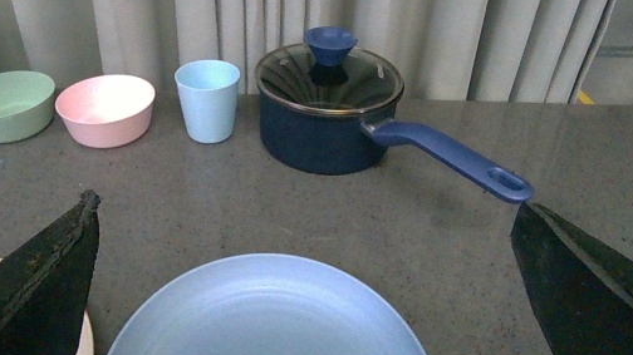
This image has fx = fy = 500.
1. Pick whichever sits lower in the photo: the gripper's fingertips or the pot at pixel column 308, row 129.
In the photo, the gripper's fingertips appear lower than the pot at pixel column 308, row 129.
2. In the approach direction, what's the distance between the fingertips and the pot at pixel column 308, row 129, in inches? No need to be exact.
The pot at pixel column 308, row 129 is 15 inches ahead.
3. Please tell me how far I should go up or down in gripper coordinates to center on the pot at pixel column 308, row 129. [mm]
You'd move 220 millimetres down.
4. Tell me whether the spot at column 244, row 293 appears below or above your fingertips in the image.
The spot at column 244, row 293 appears below the fingertips in the image.
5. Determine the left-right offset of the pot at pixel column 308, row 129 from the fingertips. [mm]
That's 41 millimetres right.
